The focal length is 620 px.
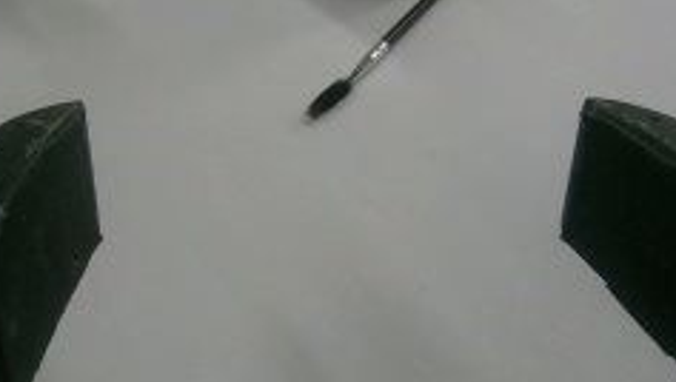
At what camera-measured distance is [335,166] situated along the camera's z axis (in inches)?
9.43

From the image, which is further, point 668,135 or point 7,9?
point 7,9

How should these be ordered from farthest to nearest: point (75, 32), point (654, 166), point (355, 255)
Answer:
point (75, 32), point (355, 255), point (654, 166)

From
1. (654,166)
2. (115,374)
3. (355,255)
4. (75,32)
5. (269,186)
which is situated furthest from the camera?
(75,32)

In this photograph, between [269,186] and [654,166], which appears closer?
[654,166]

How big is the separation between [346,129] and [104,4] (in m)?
0.171

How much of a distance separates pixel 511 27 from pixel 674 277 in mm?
227

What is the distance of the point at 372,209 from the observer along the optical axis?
0.225 meters

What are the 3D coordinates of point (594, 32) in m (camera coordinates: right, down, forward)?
(0.115, -0.072, 0.284)

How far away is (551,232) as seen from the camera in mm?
215

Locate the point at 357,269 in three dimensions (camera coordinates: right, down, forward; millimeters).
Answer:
(6, 26, 209)

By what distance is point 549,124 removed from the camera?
249 mm

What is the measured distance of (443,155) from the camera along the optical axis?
24.1cm

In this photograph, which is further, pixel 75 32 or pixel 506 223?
pixel 75 32

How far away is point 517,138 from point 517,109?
0.056ft

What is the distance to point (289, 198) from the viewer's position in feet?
0.757

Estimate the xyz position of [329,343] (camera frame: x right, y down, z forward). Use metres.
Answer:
(-0.003, 0.046, 0.192)

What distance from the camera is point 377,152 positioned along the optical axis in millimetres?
244

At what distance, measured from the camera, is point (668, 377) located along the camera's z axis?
7.12 inches

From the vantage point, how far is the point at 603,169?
0.096m

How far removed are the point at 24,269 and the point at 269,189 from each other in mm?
162

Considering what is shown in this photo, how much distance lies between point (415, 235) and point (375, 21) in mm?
128

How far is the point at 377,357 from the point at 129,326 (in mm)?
80
